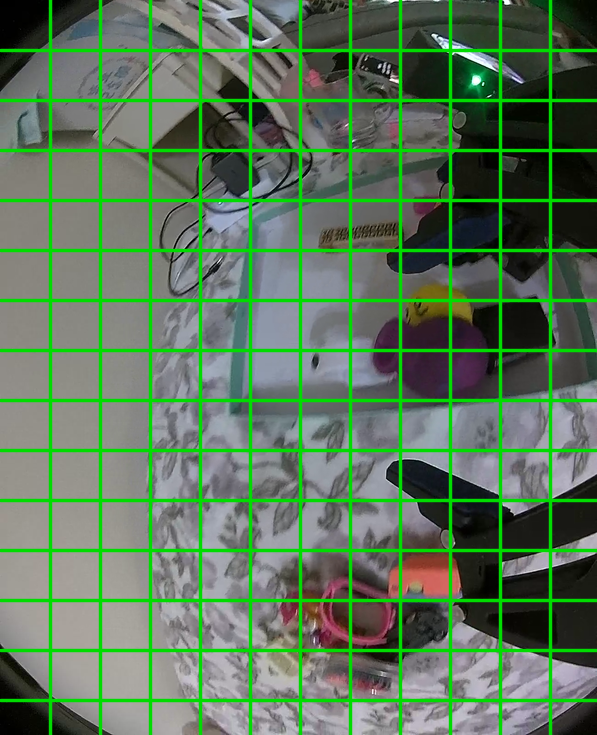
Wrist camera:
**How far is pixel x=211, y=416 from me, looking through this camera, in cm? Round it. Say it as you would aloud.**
Twenty-nine centimetres.

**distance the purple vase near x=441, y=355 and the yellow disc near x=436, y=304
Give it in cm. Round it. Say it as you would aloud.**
Four centimetres.

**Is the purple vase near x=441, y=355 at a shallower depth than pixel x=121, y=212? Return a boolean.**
True

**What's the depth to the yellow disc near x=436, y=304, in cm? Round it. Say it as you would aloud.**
Sixteen centimetres.

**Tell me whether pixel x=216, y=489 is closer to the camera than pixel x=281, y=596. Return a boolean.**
False

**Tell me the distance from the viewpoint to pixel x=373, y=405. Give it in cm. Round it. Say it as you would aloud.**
Twenty-one centimetres.

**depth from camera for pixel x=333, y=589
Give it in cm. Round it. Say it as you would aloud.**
Seventeen centimetres.

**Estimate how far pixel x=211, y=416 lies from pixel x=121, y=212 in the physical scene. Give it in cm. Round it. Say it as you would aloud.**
Forty centimetres.

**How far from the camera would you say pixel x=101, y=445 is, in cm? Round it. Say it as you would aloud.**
Thirty-one centimetres.

